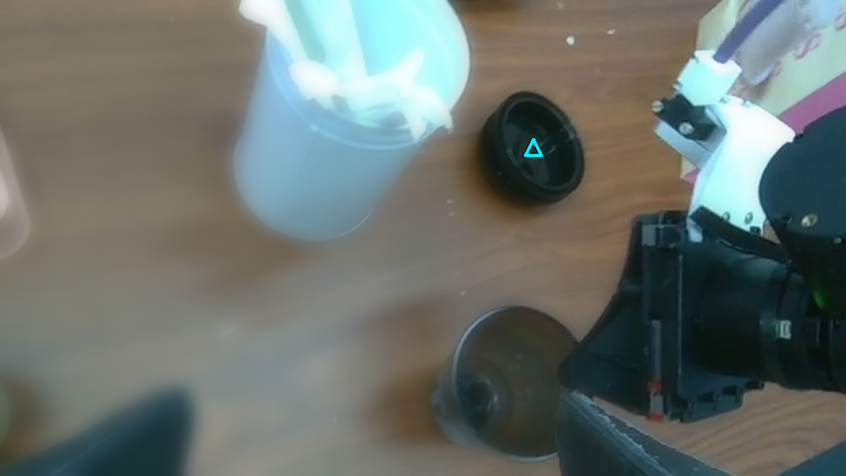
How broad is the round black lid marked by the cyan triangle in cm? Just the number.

8.9

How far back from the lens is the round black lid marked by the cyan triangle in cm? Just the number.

52.8

